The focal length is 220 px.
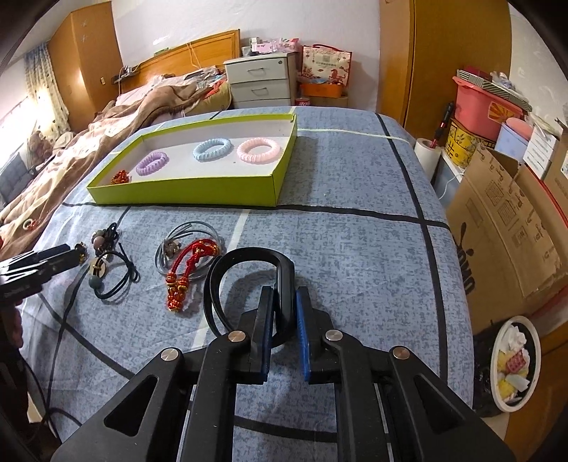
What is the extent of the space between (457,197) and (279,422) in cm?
70.8

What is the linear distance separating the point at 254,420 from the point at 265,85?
1.46 meters

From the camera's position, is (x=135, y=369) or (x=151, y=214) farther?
(x=151, y=214)

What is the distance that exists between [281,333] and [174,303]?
0.246 ft

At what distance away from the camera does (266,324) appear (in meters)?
0.08

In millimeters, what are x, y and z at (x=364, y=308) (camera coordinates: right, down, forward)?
(51, 43, 124)

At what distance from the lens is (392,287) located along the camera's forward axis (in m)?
0.13

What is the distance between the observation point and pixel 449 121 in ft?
2.17

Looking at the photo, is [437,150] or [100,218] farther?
[437,150]

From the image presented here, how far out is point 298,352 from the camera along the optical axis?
0.11 m

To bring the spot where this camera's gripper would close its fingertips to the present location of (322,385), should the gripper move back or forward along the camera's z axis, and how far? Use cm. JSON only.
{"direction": "back", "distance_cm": 3.1}

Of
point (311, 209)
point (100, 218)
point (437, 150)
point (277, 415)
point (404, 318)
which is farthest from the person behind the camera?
point (437, 150)

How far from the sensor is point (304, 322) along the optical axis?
0.273 feet

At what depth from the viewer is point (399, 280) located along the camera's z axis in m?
0.13

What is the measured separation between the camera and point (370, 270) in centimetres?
14.1

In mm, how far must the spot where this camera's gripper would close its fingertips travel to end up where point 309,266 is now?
31

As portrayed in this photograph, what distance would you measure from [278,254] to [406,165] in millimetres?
197

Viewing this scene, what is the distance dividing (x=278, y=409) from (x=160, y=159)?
12.43 inches

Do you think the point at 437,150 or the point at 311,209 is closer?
the point at 311,209

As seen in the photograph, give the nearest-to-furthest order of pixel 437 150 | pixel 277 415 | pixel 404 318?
pixel 277 415 < pixel 404 318 < pixel 437 150

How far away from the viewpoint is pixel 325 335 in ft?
0.24

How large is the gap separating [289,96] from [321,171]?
1.23 meters

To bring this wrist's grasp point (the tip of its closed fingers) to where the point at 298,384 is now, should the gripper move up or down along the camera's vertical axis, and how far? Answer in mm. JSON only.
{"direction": "down", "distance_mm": 43}

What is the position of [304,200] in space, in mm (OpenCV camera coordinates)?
(19, -33, 190)

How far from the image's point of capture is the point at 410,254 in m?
0.14

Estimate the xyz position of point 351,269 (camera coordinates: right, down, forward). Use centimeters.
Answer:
(4.7, 2.1, 14.3)

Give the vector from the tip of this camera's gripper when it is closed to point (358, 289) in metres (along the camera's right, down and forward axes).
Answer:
(0.048, -0.004, 0.004)
